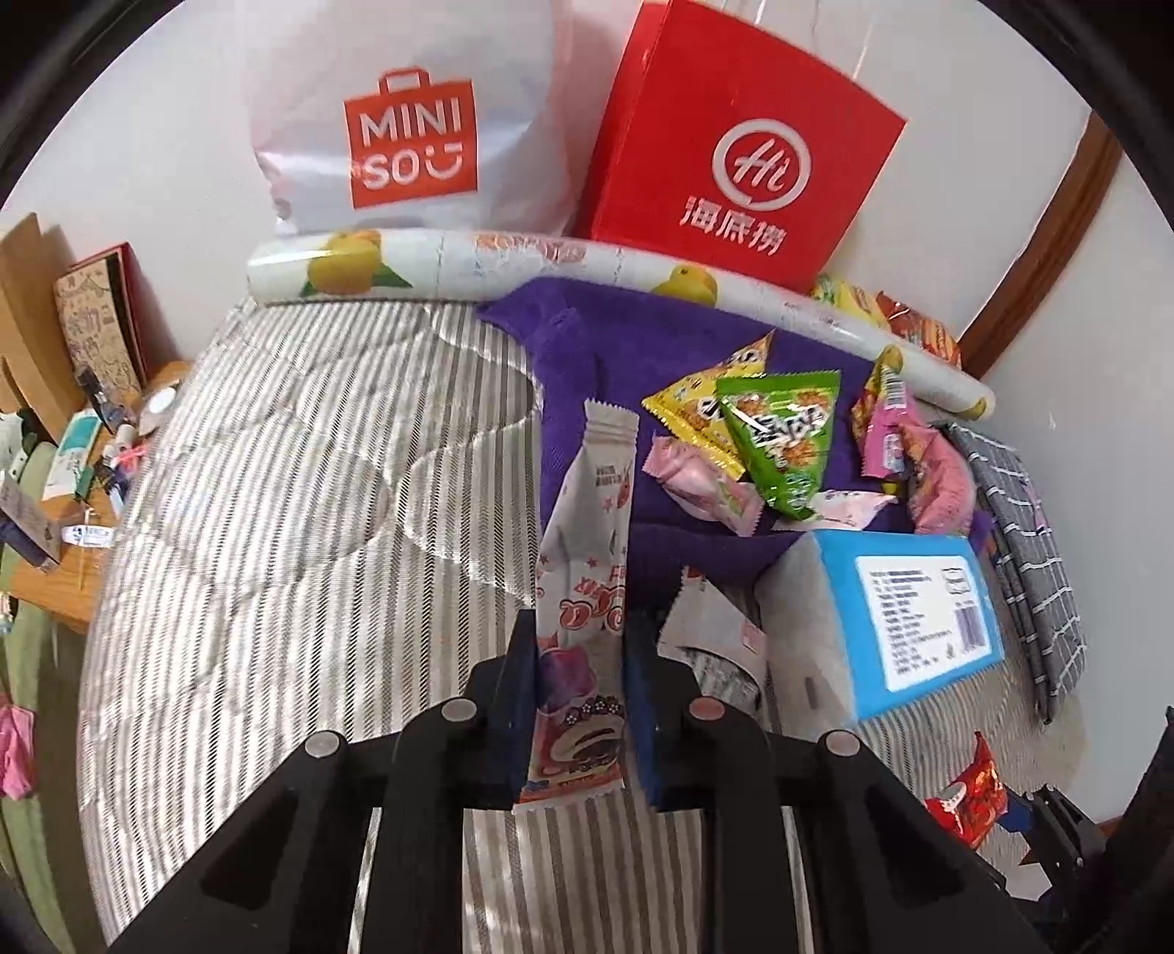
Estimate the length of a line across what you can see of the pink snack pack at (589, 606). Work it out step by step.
True size ≈ 2.1 cm
Edges: (536, 603), (624, 609)
Size in pixels = √((624 − 536)² + (609 − 603)²) = 88 px
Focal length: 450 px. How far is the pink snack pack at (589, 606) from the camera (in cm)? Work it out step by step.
Depth = focal length × true size ÷ size in pixels = 450 × 2.1 ÷ 88 = 10.7 cm
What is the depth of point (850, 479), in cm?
29.4
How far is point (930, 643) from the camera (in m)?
0.161
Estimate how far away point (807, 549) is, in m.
0.183
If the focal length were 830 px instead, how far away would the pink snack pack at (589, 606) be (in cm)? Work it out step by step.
Depth = focal length × true size ÷ size in pixels = 830 × 2.1 ÷ 88 = 19.8 cm
